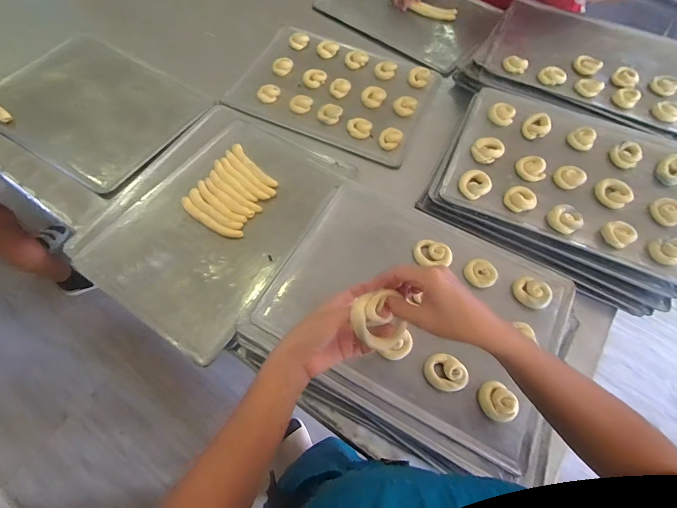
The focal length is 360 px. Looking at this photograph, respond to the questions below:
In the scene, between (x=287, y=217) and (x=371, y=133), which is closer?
(x=287, y=217)

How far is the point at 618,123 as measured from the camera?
0.78 m

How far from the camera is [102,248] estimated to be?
26.35 inches

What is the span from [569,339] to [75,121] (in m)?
1.11

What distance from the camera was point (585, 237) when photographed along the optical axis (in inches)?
25.46

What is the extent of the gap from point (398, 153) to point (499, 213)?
0.865 feet

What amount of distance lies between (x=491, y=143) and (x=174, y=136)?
675 millimetres

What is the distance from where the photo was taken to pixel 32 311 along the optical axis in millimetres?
1524

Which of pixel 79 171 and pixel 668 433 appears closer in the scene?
pixel 79 171

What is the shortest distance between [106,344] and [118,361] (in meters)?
0.08

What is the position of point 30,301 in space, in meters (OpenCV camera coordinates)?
(-1.287, 0.196, 1.523)

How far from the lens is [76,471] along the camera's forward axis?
4.211ft

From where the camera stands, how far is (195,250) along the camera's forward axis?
27.01 inches

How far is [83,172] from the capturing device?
746mm

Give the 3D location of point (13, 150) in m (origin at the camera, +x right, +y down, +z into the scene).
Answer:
(-0.686, -0.218, 0.769)

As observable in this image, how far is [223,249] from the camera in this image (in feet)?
2.27

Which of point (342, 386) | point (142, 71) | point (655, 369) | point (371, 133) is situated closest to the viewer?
point (342, 386)

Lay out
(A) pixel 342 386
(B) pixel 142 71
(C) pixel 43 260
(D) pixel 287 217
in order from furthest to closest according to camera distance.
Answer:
(C) pixel 43 260
(B) pixel 142 71
(D) pixel 287 217
(A) pixel 342 386

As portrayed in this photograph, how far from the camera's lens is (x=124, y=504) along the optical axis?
123.7 cm

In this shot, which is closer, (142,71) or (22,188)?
(22,188)

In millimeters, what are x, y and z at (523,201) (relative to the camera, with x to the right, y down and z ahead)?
(337, -96, 662)

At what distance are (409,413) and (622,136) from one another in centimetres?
71.3

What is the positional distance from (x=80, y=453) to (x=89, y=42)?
134.8cm
